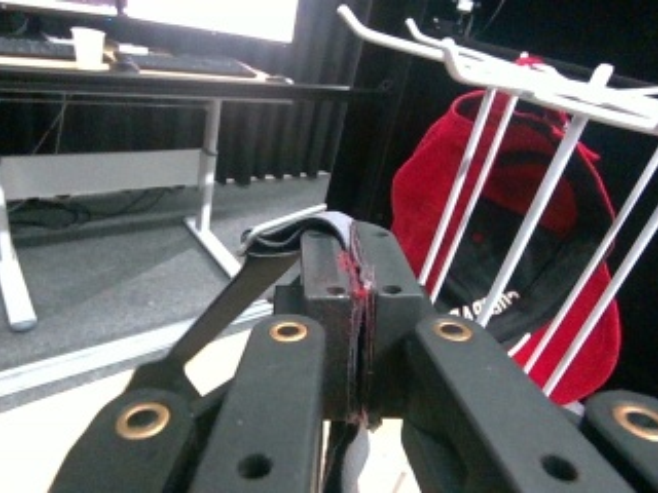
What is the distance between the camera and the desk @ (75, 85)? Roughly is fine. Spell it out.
Three feet
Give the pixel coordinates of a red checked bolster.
Red checked bolster not visible
